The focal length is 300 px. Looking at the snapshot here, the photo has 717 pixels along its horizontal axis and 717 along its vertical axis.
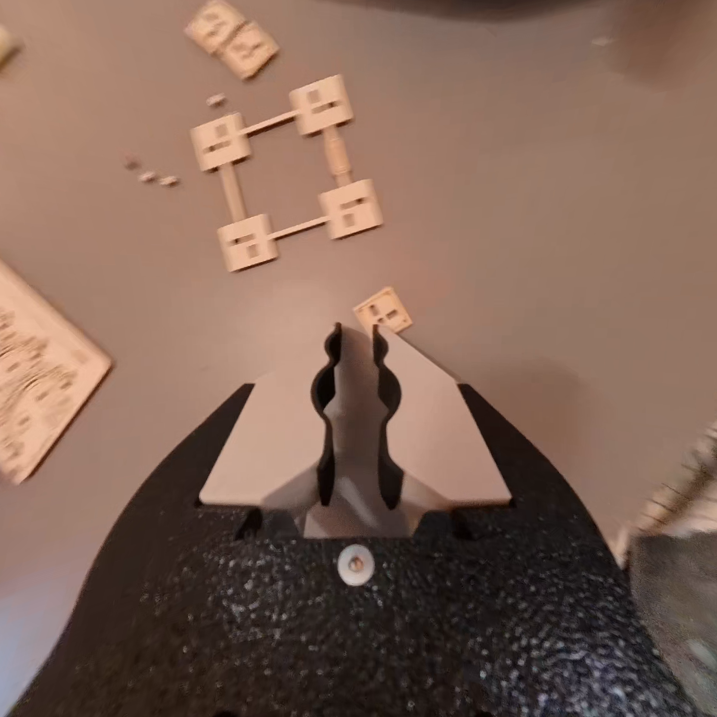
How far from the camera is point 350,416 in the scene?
0.159 m

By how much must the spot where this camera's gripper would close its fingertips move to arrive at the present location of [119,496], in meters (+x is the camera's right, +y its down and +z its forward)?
(-0.137, 0.093, 0.020)

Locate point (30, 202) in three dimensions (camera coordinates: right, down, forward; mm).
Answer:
(-198, -94, 182)

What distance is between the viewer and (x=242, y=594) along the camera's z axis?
0.047 metres

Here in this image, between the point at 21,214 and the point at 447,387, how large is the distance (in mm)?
266

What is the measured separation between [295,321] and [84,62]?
203 mm

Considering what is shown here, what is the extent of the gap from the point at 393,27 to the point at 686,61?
0.143 meters

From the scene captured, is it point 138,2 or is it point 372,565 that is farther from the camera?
point 138,2

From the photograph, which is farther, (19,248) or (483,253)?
(19,248)

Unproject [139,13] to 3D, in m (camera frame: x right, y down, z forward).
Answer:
(-0.128, -0.202, 0.176)

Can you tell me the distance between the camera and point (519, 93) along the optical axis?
0.152 m

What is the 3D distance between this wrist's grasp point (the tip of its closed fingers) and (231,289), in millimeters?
76

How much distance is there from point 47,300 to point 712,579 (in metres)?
0.376

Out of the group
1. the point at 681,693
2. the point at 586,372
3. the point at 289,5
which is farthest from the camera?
the point at 289,5

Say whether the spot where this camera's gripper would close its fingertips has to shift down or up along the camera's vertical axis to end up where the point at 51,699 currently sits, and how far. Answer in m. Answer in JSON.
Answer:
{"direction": "down", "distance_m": 0.060}

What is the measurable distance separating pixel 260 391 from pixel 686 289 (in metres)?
0.195

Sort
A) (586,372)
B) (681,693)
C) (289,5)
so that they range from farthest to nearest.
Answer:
1. (289,5)
2. (586,372)
3. (681,693)

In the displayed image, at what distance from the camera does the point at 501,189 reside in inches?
5.98

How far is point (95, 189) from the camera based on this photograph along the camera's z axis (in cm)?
17.7

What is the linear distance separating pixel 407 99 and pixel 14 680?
0.400 metres

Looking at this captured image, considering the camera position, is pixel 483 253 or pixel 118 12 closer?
pixel 483 253

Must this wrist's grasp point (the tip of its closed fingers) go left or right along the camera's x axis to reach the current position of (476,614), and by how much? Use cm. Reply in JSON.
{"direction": "right", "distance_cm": 1.8}

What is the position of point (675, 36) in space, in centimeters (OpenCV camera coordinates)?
(15.2, -15.4, 14.4)

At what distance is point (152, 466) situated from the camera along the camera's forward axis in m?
0.170

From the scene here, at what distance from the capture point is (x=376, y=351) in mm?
128

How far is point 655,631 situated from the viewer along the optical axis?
151 mm

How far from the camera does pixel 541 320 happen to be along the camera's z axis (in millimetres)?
149
